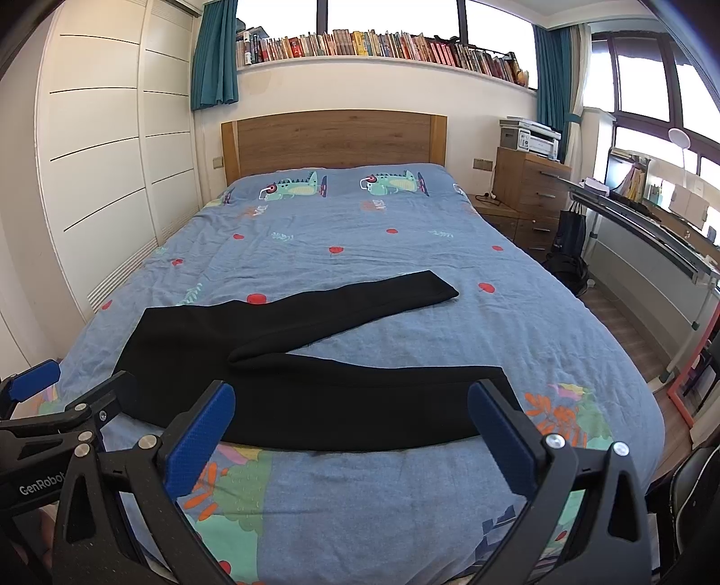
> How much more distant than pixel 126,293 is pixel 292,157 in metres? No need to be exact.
1.1 m farther.
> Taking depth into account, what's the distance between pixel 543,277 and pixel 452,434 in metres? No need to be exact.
~0.6 m
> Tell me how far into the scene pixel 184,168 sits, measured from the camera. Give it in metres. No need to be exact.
The camera is 1.5 m from pixel 184,168.
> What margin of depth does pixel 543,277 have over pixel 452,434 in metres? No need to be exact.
Pixel 543,277 is farther by 0.3 m.
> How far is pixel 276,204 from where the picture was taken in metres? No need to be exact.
Maybe 1.2 m.
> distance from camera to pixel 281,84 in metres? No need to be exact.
Approximately 1.4 m.
